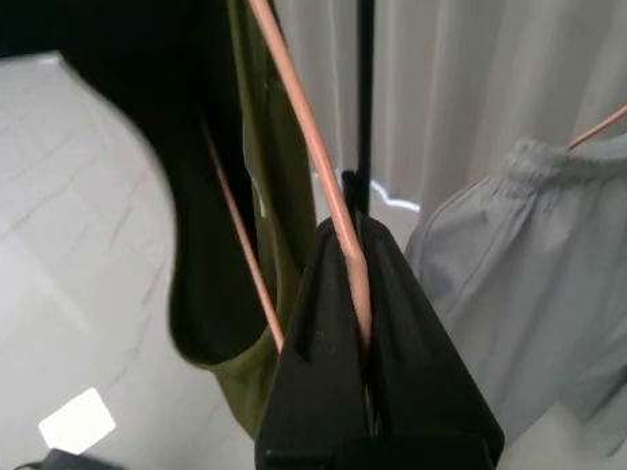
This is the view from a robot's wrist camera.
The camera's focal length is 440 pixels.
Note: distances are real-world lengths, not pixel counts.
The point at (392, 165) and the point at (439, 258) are 122 centimetres apart.
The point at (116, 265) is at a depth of 162 centimetres.
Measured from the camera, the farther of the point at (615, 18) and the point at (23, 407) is the point at (23, 407).
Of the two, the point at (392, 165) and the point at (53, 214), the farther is the point at (53, 214).
